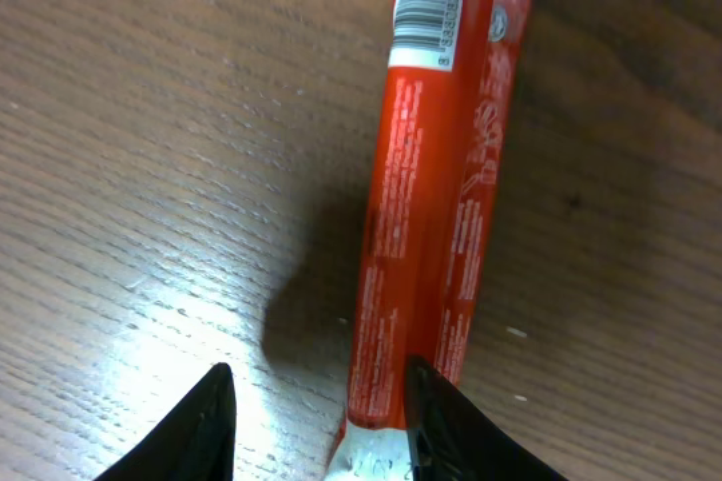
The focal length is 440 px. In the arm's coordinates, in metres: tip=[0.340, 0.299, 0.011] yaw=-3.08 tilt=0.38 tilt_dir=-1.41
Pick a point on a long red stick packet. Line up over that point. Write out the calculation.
Long red stick packet: pixel (456, 35)
Going straight down, the gripper lands at: (311, 366)
Offset right in the image ~ 0.032 m
Offset up in the image ~ 0.079 m
Image right, in the arm's axes = (cos(yaw), sin(yaw)) = (cos(-3.08), sin(-3.08)) = (-0.998, -0.062)
Image up, in the arm's axes = (-sin(yaw), cos(yaw)) = (0.062, -0.998)
Move = offset right * image right + offset up * image up = 0.032 * (-0.998, -0.062) + 0.079 * (0.062, -0.998) = (-0.027, -0.081) m
Goal = tip + move = (0.340, 0.299) + (-0.027, -0.081) = (0.313, 0.218) m
Length of the move = sqrt((-0.027)**2 + (-0.081)**2) = 0.085 m
Lined up already (within 0.02 m)? 0.085 >= 0.02, so no
